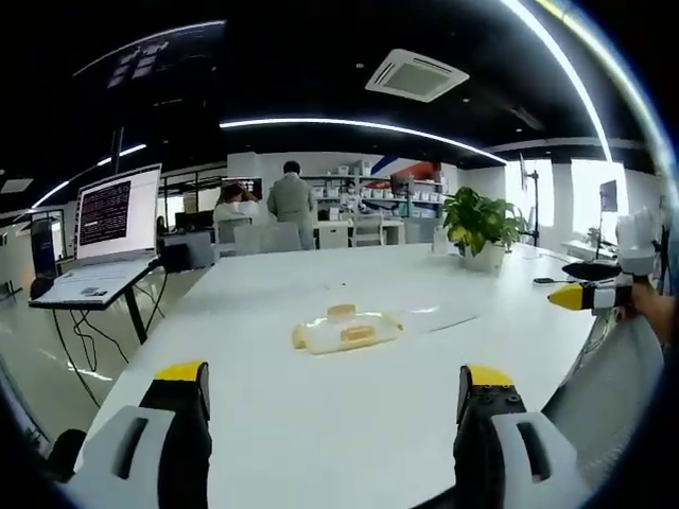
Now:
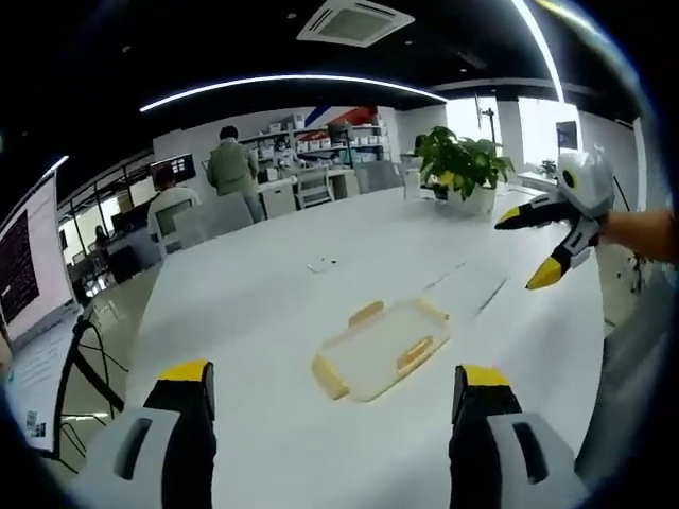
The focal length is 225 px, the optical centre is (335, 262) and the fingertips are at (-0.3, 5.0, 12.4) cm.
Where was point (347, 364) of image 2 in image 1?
[314, 334]
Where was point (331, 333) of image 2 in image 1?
[315, 318]
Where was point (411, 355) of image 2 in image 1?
[353, 334]
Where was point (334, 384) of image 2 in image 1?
[297, 339]
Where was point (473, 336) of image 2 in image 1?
[413, 344]
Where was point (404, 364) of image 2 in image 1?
[347, 338]
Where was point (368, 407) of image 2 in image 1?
[316, 358]
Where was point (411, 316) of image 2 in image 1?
[373, 320]
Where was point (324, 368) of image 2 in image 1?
[296, 331]
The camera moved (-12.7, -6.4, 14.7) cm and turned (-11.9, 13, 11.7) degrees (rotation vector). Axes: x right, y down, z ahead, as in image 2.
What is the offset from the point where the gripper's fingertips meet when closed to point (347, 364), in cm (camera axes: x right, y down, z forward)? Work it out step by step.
Same point in image 1: (314, 334)
Lens distortion: small
With the camera's turn undone = (314, 334) rotated by (11.9, -13, -11.7) degrees = (273, 295)
Shift in x = 273 - 347 = -74 px
Pixels from centre = 273 - 335 = -62 px
Depth = (focal length * move right - pixels from centre * move ahead) / shift = (225 * (-12.7) - (-62) * 14.7) / (-74) = (-2857.5 - (-911.4)) / (-74) = -1946.1 / (-74) = 26.3 cm
Right of the camera ≈ 1.5 cm
Down from the camera ≈ 13.0 cm
Offset = (right, down, depth) - fingertips = (1.5, 13.0, 26.3) - (-0.3, 5.0, 12.4) = (1.8, 8.0, 13.9) cm
Between the fingers? no
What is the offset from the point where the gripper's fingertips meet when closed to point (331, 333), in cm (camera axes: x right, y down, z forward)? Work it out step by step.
Same point in image 1: (315, 318)
Lens distortion: small
With the camera's turn undone = (315, 318) rotated by (11.9, -13, -11.7) degrees = (271, 280)
Shift in x = 271 - 331 = -60 px
Pixels from centre = 271 - 335 = -64 px
Depth = (focal length * move right - pixels from centre * move ahead) / shift = (225 * (-12.7) - (-64) * 14.7) / (-60) = (-2857.5 - (-940.8)) / (-60) = -1916.7 / (-60) = 31.9 cm
Right of the camera ≈ -0.6 cm
Down from the camera ≈ 10.4 cm
Offset = (right, down, depth) - fingertips = (-0.6, 10.4, 31.9) - (-0.3, 5.0, 12.4) = (-0.3, 5.4, 19.5) cm
Between the fingers? no
